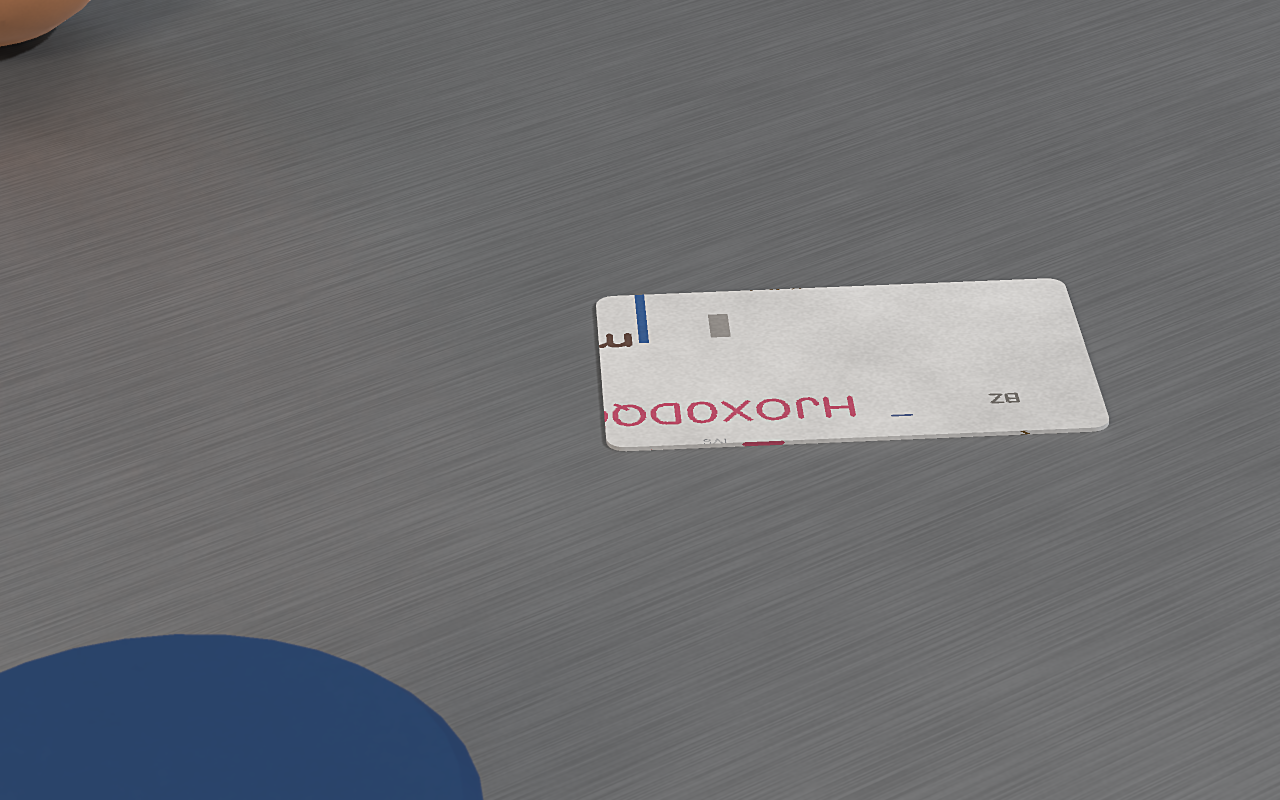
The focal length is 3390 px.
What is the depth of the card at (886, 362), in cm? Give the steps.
Real span ~ 8.6 cm
Endpoints: (601, 374), (1087, 354)
Span in pixels = sqrt((1087 - 601)**2 + (374 - 354)**2) = 486 px
Distance from the camera = focal length * real span / span in pixels = 3390 * 8.6 / 486 = 60.0 cm
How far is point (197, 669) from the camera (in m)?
0.34
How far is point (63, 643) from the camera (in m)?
0.53
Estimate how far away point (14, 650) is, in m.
0.53
